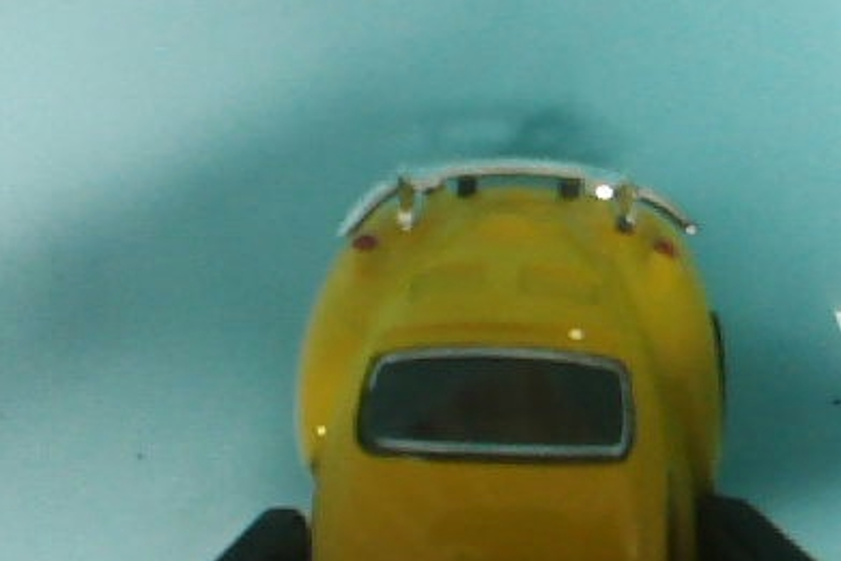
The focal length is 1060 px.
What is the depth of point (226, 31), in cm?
13.6
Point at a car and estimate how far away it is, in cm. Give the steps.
Pixel: (510, 375)
Edges: (312, 525), (693, 525)
Apparent size = 693 − 312 = 381 px
Actual size ≈ 3.9 cm
Depth = focal length × actual size / apparent size = 1060 × 3.9 / 381 = 10.9 cm
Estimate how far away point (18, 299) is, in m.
0.140
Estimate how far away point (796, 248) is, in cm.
14.1
